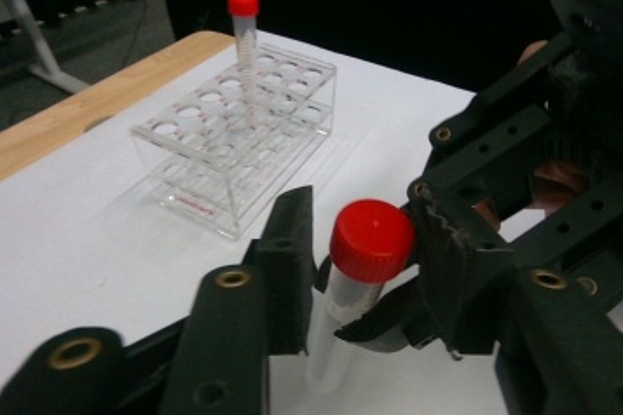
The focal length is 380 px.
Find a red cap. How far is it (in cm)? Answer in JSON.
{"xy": [374, 229], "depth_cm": 9.7}
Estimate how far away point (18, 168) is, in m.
0.35
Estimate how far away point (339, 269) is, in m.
0.10
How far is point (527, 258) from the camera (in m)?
0.10
